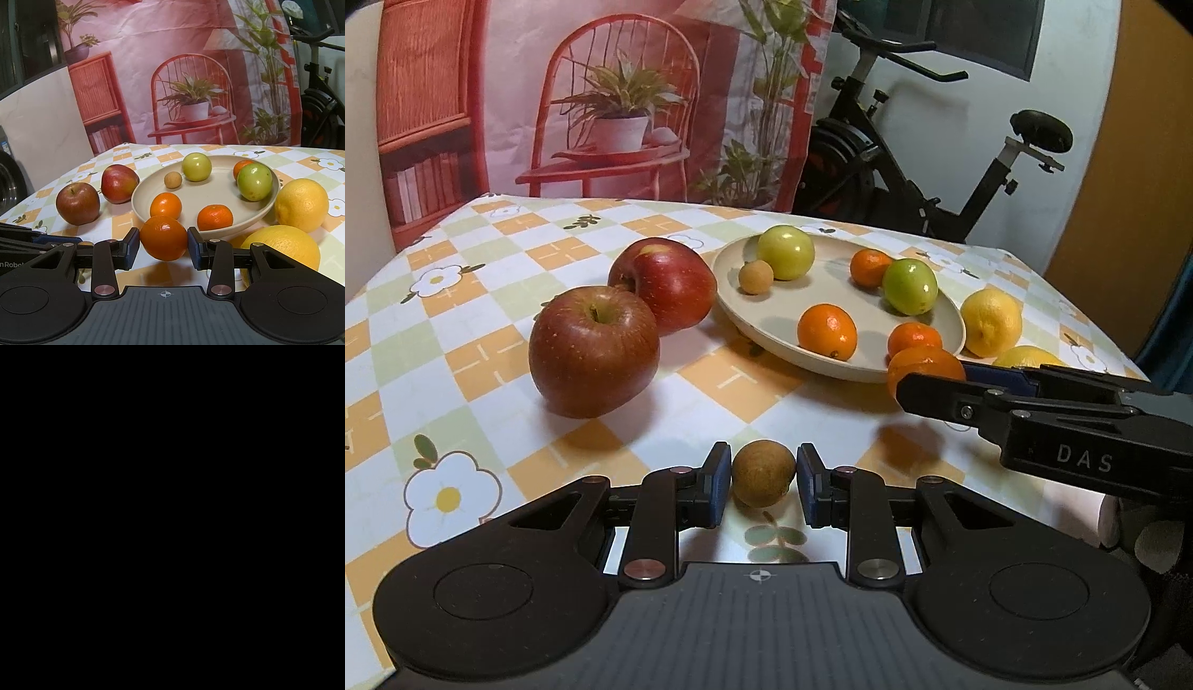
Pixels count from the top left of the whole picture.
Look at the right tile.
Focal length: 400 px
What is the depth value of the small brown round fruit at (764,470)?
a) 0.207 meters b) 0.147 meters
b
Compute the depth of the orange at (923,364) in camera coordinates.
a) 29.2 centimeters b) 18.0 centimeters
b
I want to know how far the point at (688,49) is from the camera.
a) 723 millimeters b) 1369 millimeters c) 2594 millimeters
a
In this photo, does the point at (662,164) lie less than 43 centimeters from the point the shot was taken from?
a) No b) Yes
a
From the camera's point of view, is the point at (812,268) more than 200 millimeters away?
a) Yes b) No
a
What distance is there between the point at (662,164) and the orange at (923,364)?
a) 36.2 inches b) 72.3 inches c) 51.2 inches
a
